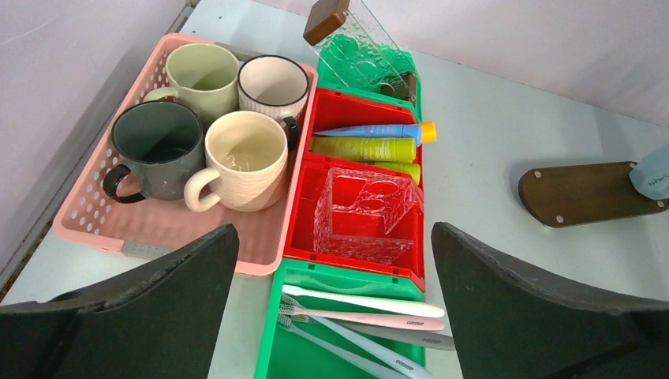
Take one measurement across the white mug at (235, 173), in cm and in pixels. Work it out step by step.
True size ≈ 11.7 cm
Edges: (235, 111), (235, 209)
Size in pixels = 209 - 111 = 98 px
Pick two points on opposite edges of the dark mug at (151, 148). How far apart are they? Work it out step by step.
True size ≈ 11.1 cm
Edges: (150, 101), (154, 198)
Size in pixels = √((154 - 150)² + (198 - 101)²) = 97 px
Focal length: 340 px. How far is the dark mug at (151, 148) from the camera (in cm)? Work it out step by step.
Distance = focal length × true size / size in pixels = 340 × 11.1 / 97 = 38.9 cm
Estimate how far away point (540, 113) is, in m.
0.659
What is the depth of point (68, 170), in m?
0.457
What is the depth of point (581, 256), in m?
0.515
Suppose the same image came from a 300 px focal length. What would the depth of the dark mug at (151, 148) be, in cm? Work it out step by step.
Distance = focal length × true size / size in pixels = 300 × 11.1 / 97 = 34.3 cm
